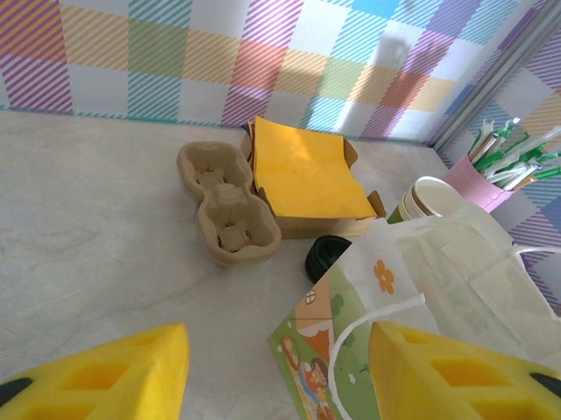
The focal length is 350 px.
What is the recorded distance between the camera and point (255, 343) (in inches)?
16.95

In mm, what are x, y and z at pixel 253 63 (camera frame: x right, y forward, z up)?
(-39, 616, 266)

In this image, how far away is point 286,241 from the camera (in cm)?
55.0

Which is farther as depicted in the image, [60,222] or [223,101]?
[223,101]

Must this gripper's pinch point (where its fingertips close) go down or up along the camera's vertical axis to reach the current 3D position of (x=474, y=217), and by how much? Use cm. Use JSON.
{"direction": "up", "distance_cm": 3.0}

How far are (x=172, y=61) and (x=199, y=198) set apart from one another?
25.6cm

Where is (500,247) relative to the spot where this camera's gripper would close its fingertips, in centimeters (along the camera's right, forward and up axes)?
(19.2, 20.0, 0.4)

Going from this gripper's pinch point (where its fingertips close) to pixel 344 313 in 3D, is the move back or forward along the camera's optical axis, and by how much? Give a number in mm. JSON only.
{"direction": "forward", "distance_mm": 199}

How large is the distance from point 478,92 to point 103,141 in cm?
82.9

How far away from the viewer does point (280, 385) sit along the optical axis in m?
0.408

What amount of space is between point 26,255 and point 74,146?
20.0 centimetres

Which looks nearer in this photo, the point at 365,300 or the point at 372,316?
the point at 372,316

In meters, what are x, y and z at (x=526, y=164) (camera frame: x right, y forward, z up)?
(0.382, 0.519, 0.071)

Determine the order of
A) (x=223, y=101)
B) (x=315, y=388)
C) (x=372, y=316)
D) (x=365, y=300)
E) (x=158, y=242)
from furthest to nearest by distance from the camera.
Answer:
(x=223, y=101) → (x=158, y=242) → (x=315, y=388) → (x=365, y=300) → (x=372, y=316)

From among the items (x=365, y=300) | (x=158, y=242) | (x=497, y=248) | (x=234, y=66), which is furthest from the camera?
(x=234, y=66)

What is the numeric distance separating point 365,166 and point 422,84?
0.765 ft

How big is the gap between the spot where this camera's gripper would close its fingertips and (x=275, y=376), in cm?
36.0

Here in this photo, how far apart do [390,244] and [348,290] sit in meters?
0.068

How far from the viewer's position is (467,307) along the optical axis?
1.055ft

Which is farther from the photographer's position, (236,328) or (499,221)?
(499,221)

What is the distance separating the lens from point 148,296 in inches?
16.68

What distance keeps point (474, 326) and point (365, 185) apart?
0.420 metres

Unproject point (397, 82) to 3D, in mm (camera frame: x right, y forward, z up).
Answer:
(266, 748, 281)

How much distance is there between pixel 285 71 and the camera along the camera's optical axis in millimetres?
647

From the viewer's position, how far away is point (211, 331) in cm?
42.2

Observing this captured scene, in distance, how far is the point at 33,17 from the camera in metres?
0.470

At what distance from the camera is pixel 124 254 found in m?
0.447
